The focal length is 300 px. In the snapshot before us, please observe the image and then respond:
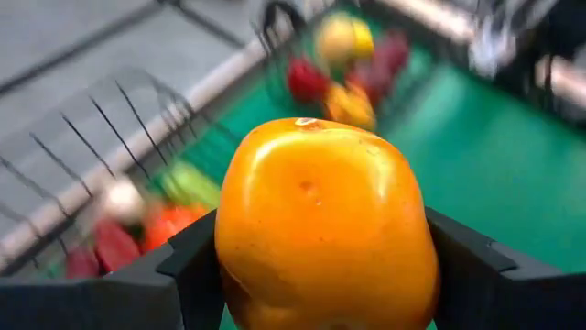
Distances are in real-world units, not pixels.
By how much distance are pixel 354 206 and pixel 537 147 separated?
0.560 metres

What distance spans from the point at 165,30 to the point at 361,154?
1896mm

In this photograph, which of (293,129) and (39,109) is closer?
(293,129)

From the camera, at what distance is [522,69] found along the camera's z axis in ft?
1.710

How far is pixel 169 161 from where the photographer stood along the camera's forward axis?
14.76 inches

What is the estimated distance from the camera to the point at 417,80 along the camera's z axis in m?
0.514

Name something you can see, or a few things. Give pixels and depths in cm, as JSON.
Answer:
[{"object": "orange fruit", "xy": [326, 228], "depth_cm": 6.7}]

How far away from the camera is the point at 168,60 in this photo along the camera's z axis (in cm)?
154.8

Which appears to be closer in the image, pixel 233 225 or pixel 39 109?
pixel 233 225

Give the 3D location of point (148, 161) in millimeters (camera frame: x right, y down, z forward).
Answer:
(-182, -8, 369)

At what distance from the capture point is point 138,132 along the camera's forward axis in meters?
0.387

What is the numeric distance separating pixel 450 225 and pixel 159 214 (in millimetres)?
279

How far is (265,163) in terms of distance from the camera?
7.2 cm

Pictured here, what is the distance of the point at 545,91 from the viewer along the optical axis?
52.3 cm

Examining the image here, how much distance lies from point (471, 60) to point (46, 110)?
1.621 metres

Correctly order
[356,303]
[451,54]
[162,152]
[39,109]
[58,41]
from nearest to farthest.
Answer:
[356,303], [162,152], [451,54], [39,109], [58,41]

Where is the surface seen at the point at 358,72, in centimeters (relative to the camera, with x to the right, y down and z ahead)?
(9.2, -13.8, 42.8)

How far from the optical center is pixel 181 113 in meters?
0.412
